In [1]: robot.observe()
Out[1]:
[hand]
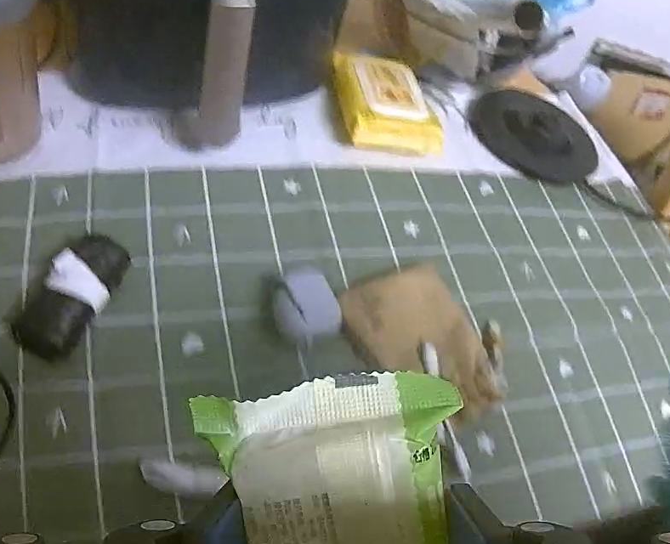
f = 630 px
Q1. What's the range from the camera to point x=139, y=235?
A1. Around 472mm

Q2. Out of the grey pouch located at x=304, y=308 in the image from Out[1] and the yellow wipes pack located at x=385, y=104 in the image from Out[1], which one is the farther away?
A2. The yellow wipes pack

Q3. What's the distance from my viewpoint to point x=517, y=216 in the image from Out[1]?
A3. Around 591mm

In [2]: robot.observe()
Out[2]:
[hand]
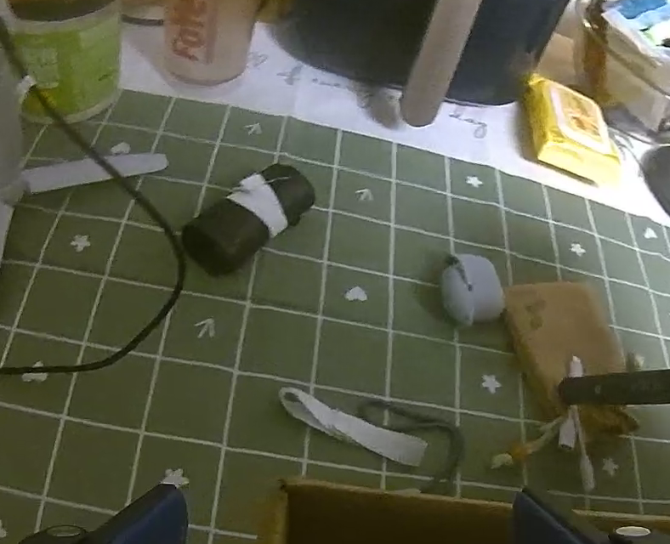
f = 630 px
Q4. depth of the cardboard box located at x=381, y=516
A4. Around 193mm

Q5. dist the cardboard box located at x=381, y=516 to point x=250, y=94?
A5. Around 433mm

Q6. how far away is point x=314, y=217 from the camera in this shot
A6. Around 474mm

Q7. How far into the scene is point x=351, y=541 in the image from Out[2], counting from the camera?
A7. Around 211mm

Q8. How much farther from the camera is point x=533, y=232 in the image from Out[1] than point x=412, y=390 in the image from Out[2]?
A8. 179mm

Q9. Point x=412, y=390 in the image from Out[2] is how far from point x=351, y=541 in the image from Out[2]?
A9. Around 199mm

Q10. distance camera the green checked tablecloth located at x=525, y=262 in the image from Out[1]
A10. Around 554mm

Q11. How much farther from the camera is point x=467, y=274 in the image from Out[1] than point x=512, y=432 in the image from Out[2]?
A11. 125mm

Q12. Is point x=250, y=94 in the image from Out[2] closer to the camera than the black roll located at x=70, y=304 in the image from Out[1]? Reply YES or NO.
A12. NO

